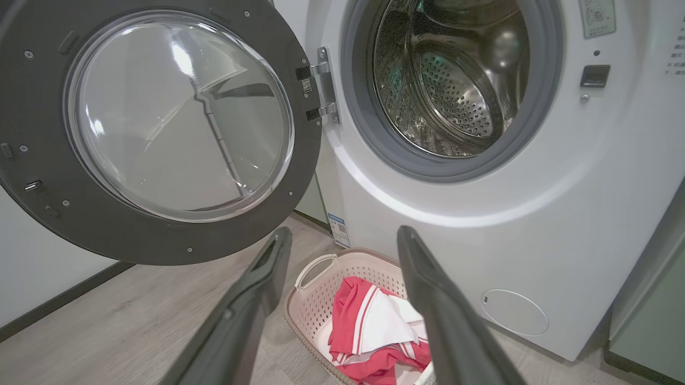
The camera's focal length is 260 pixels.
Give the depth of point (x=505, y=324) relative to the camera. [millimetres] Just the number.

522

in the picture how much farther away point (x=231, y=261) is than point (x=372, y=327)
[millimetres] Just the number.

425

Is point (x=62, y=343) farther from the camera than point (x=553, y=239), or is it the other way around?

point (x=62, y=343)

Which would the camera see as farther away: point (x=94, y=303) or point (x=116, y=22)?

point (x=94, y=303)

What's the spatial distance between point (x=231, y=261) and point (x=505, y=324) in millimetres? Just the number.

839

